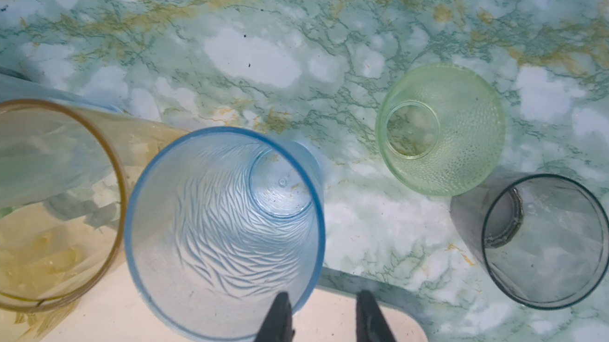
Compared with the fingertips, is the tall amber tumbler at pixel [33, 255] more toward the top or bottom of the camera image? top
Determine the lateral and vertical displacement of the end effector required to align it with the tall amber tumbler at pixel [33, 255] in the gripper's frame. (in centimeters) left: 14.0 cm, then down: 3.2 cm
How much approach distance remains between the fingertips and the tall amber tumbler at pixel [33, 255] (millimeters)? 48 mm
